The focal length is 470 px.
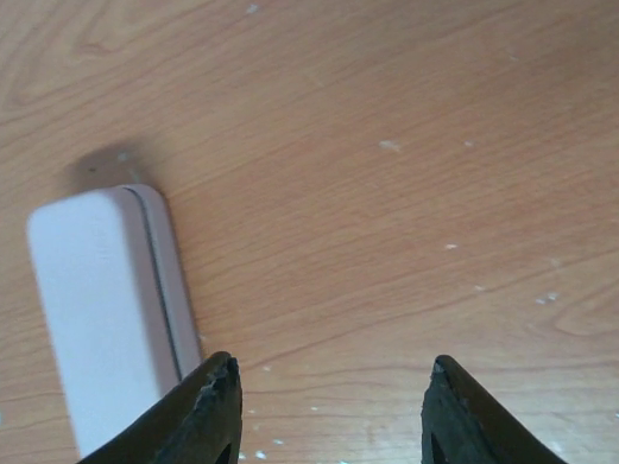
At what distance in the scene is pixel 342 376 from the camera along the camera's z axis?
0.206 meters

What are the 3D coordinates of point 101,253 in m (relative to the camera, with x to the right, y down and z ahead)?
(-0.093, 0.009, 0.211)

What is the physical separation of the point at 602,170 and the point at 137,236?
0.613 ft

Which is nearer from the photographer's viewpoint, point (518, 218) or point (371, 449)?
point (518, 218)

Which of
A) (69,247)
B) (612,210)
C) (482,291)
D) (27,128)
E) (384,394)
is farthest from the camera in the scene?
(27,128)

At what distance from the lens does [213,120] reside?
214 millimetres

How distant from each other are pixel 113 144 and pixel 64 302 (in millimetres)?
82

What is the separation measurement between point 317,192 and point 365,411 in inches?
3.81

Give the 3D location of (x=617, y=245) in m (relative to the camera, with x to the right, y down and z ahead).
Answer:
(0.104, 0.004, 0.152)

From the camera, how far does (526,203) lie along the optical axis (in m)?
0.162

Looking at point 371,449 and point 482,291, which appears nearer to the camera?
point 482,291

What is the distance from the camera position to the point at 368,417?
203 millimetres

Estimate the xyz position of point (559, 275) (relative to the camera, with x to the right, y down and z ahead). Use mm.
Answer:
(88, 16, 161)

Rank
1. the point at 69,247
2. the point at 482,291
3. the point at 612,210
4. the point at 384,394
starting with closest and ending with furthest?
1. the point at 612,210
2. the point at 482,291
3. the point at 384,394
4. the point at 69,247

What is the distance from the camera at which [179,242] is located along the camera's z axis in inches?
9.19

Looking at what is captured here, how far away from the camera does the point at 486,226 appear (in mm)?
169

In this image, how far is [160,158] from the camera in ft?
0.756

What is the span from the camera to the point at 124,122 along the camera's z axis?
23.7cm

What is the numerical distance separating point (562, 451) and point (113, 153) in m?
0.242

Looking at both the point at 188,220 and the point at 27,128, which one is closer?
the point at 188,220

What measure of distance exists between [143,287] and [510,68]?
0.175m

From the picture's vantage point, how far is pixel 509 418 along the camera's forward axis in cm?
6.5

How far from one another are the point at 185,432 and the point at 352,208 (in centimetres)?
13.6
